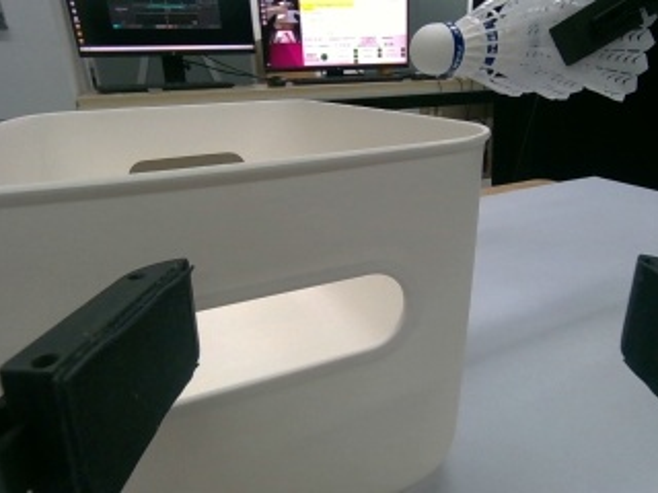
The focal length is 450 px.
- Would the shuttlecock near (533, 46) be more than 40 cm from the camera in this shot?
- no
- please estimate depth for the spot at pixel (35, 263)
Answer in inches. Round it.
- 4 in
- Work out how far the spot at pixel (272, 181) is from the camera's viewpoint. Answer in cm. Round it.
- 11 cm
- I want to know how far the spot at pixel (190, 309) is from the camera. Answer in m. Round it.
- 0.09 m
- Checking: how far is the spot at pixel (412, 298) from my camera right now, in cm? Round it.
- 14 cm
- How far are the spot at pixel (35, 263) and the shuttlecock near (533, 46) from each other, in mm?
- 249 mm
